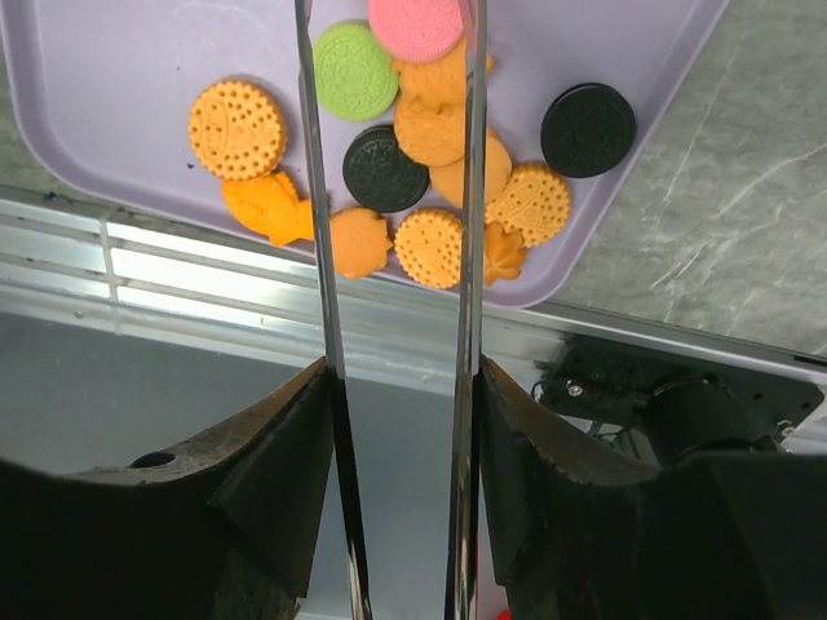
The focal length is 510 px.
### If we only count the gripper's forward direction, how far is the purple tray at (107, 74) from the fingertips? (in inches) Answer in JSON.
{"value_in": 6.6}

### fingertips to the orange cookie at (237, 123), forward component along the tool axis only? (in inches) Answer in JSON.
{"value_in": 5.8}

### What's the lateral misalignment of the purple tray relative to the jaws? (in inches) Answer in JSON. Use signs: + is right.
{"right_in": -6.1}

